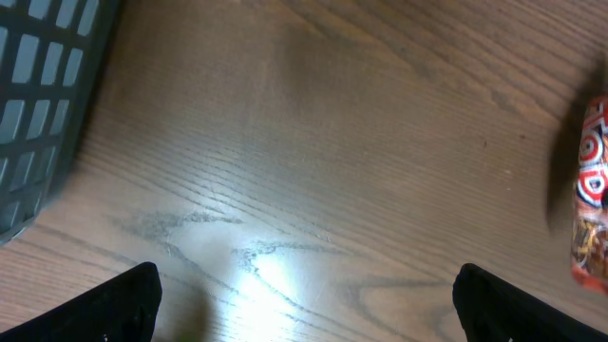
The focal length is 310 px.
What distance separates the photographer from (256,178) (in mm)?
285

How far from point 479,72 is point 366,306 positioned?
25.2cm

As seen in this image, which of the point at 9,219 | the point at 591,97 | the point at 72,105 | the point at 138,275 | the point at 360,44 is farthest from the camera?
the point at 591,97

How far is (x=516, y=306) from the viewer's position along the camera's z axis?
68 millimetres

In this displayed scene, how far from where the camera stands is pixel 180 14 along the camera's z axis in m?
0.255

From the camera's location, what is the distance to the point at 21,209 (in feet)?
0.704

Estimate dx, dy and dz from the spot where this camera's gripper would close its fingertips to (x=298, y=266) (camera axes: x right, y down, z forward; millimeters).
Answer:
(-6, 60, 209)

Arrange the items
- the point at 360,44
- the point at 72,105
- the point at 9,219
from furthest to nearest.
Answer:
the point at 360,44
the point at 72,105
the point at 9,219

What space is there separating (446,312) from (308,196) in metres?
0.196

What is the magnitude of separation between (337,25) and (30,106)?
0.227 metres

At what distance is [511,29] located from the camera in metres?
0.275

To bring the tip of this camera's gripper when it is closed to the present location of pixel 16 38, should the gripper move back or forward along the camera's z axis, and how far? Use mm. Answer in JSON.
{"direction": "forward", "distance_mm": 58}

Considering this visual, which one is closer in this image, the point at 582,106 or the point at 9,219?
the point at 9,219

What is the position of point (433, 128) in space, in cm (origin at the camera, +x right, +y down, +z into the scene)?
(11.9, -4.0, 28.7)

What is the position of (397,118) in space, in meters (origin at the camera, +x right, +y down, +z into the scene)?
(0.084, -0.049, 0.283)

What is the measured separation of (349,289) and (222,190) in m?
0.160

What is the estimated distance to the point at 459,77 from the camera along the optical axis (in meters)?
0.280

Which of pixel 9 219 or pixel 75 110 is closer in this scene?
pixel 9 219

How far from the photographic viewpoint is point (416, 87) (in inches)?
11.00

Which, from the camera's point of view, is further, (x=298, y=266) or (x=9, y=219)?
(x=298, y=266)

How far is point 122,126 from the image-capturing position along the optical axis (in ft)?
0.882

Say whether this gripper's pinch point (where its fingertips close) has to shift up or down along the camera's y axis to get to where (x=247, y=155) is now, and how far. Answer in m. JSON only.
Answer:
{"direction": "up", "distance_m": 0.049}

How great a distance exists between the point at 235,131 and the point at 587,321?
1.411ft

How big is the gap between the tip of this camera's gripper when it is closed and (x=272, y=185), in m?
0.196

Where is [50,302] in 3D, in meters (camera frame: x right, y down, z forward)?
(-0.247, 0.126, 0.295)

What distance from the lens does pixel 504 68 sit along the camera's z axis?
28.1 cm

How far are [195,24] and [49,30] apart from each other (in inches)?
4.27
